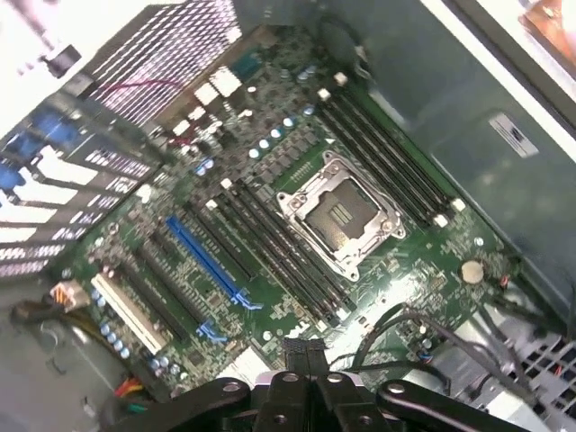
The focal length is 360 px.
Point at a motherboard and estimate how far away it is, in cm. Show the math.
Pixel: (292, 216)
Endpoints: (132, 371), (405, 135)
Span in the image = sqrt((405 - 132)^2 + (371 - 135)^2) = 361 px
True span ≈ 31.8 cm
Distance from the camera = focal length * true span / span in the image = 360 * 31.8 / 361 = 31.7 cm
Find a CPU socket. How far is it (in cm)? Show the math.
Pixel: (337, 211)
Endpoints: (310, 244), (371, 185)
Span in the image = sqrt((371 - 310)^2 + (244 - 185)^2) = 85 px
True span ≈ 7.6 cm
Distance from the camera = focal length * true span / span in the image = 360 * 7.6 / 85 = 32.2 cm
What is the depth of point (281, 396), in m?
0.09
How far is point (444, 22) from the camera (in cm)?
17.2
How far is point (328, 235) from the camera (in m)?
0.32
